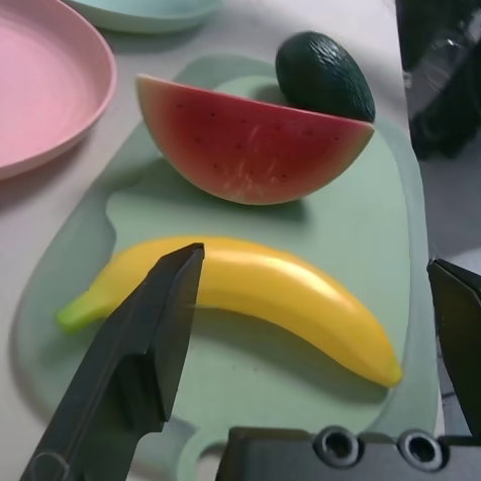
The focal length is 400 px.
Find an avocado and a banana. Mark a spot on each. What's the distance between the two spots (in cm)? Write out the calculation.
Avocado: at (321, 80), depth ≈ 27.7 cm
Banana: at (248, 278), depth ≈ 18.2 cm
Offset in the image plane ≈ 13.6 cm
Depth offset = 27.7 − 18.2 = 9.5 cm
Total distance = √(offset in the image plane² + depth offset²) = √(13.6² + 9.5²) = 16.6 cm
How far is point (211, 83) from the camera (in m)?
0.330
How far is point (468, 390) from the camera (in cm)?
9.7
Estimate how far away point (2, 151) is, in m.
0.217
